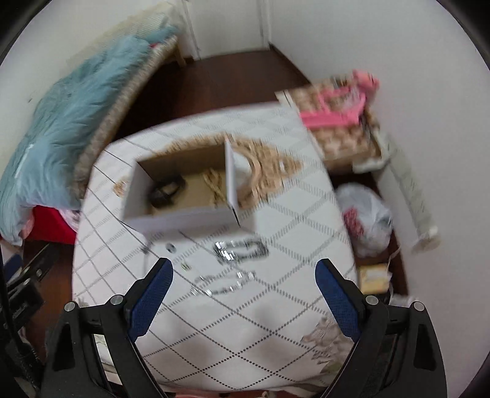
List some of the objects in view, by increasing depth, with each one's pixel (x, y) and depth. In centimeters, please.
- white cardboard box: [195, 210], 23.7 cm
- silver chain bracelet: [243, 278], 26.0 cm
- silver chain bracelet: [226, 252], 28.0 cm
- black bracelet: [161, 194], 30.6 cm
- white plastic bag: [367, 221], 52.9 cm
- brown patterned box: [341, 147], 61.8 cm
- pink strap: [325, 117], 67.4 cm

